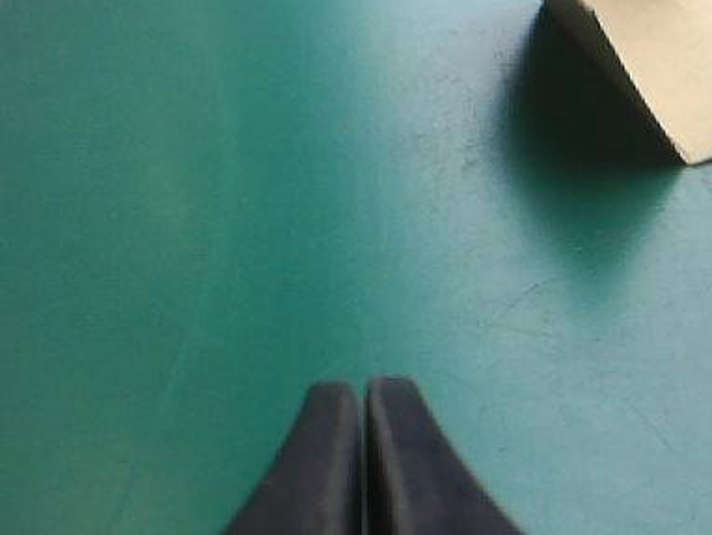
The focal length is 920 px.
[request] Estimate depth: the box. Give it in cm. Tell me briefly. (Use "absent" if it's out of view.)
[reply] Roughly 50.1 centimeters.
